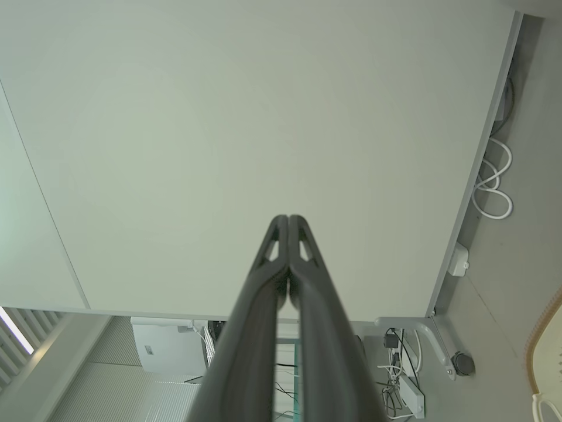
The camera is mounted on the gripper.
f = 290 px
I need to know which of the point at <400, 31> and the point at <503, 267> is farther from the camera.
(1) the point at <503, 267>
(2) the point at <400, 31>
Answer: 1
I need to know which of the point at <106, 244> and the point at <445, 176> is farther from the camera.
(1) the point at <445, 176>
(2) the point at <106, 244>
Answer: 2
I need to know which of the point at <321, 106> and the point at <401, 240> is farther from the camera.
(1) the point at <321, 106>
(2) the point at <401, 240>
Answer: 2
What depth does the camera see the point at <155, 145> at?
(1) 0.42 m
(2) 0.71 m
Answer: 2
